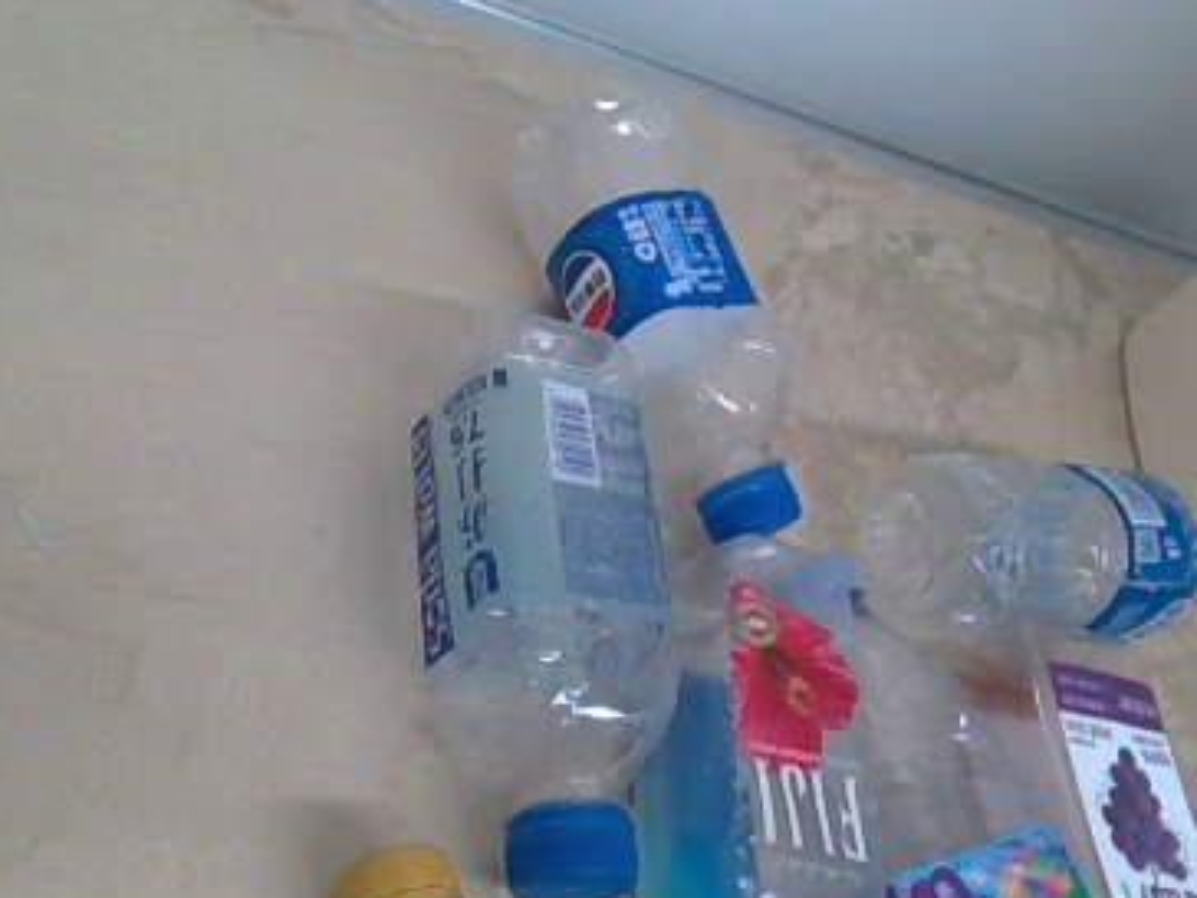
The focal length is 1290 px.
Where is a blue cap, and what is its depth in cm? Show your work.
Pixel: (567, 847)
Edges: (504, 853), (636, 853)
Apparent span = 636 − 504 = 132 px
True span ≈ 3.2 cm
Distance from the camera = focal length × true span ÷ apparent span = 1290 × 3.2 ÷ 132 = 31.3 cm
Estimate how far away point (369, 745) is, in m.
0.337
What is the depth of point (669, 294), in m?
0.400
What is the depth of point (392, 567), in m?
0.367
